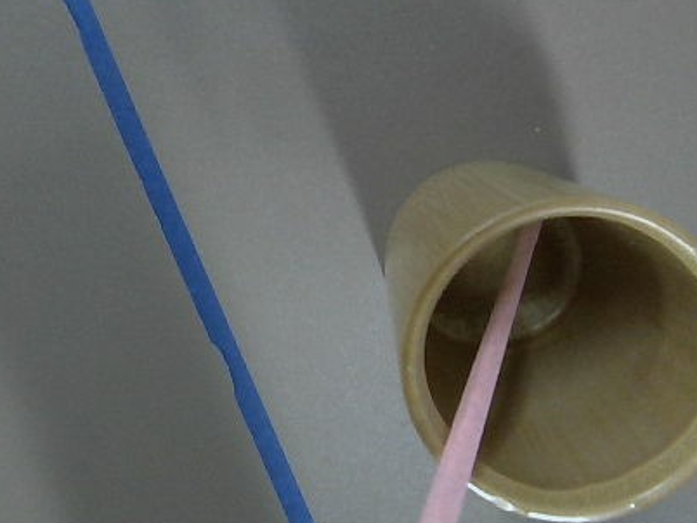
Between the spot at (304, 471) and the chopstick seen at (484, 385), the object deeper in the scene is the spot at (304, 471).
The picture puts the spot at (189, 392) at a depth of 0.34m.
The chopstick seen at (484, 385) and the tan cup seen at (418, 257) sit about 0.04m from each other.
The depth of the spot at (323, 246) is 0.33m.
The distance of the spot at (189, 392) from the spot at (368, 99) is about 0.14m.
